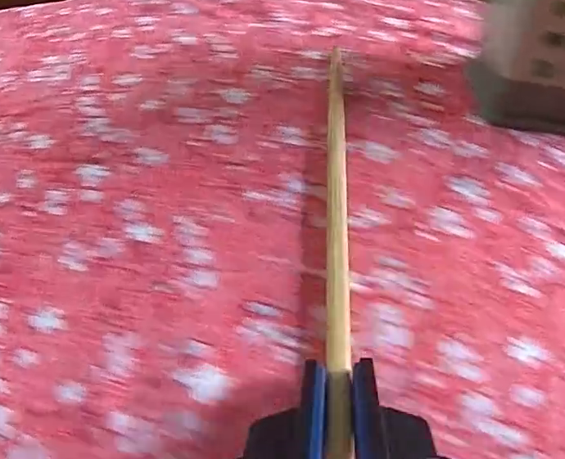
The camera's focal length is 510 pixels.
Looking at the point at column 389, row 441 and the point at column 62, row 165, what sits nearer the lens is the point at column 389, row 441.
Of the point at column 537, row 317 and the point at column 210, row 195, nearest the camera position is the point at column 537, row 317.
Of the point at column 473, row 396 and the point at column 169, row 226, the lower depth value goes to the point at column 473, row 396.
The estimated distance from the point at column 169, row 226 to the point at column 62, row 165 is 61 mm.
The scene depth at the point at column 238, row 116 is 205 mm.
